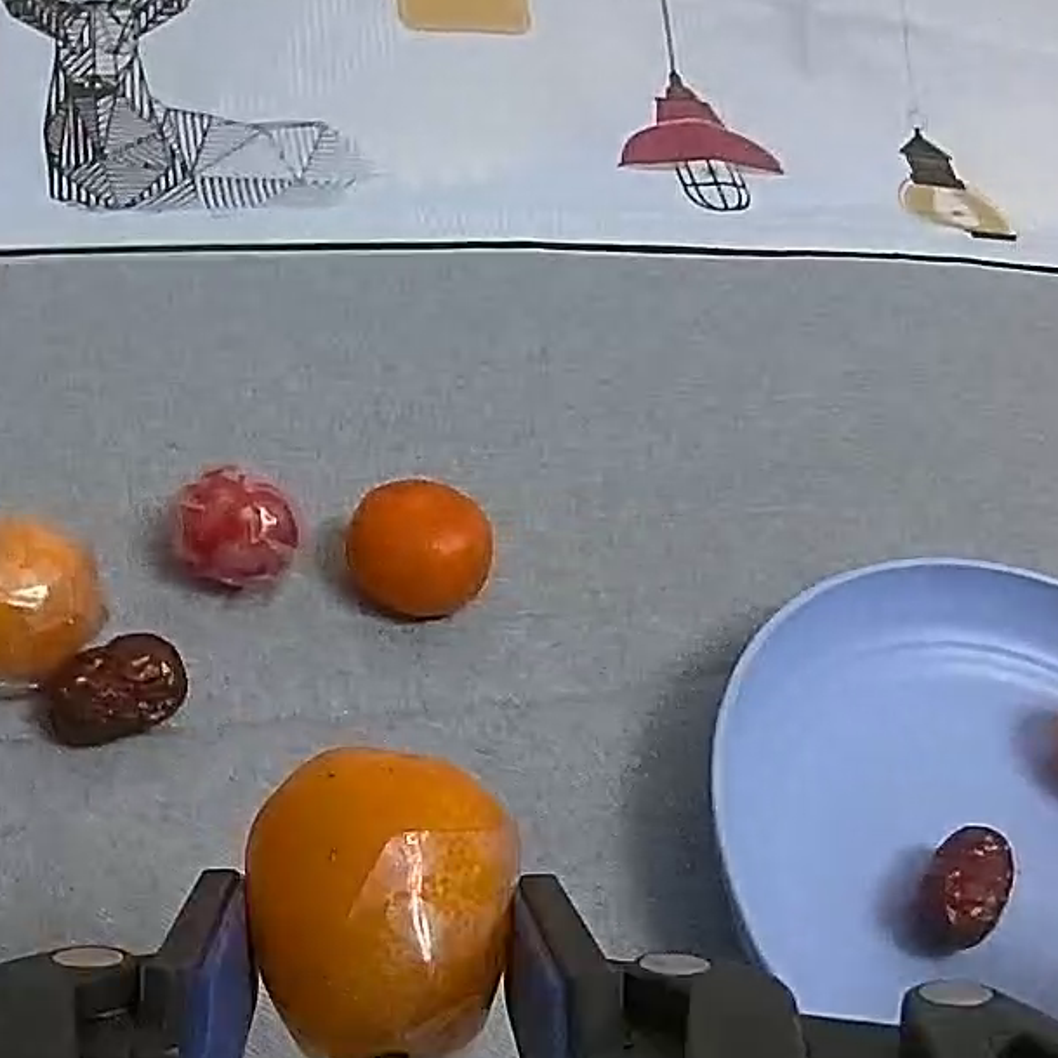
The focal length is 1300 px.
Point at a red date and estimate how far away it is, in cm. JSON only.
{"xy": [970, 876], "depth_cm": 27.1}
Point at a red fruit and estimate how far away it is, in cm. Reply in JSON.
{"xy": [237, 532], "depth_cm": 31.8}
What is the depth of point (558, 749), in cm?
31.2
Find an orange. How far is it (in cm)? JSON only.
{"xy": [421, 539], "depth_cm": 32.6}
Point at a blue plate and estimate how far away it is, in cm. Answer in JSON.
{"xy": [893, 713], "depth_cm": 32.5}
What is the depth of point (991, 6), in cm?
58.2
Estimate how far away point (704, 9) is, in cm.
54.5
